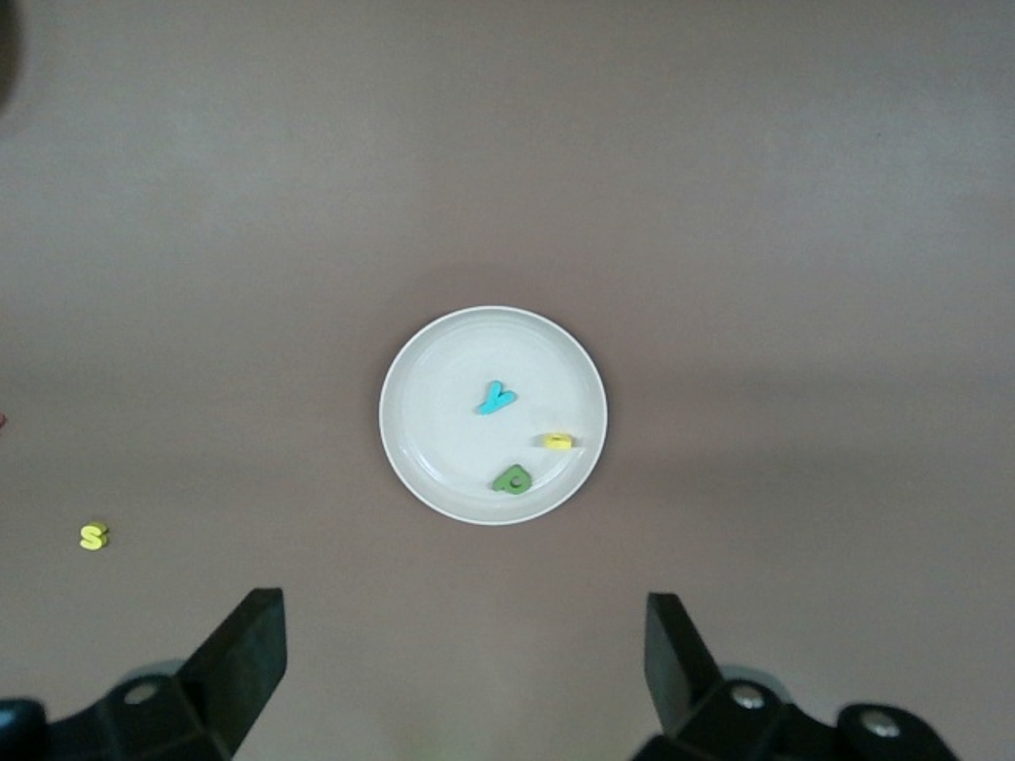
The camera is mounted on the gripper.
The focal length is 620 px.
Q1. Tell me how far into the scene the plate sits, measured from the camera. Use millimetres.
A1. 547 millimeters

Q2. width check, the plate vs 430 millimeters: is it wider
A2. No

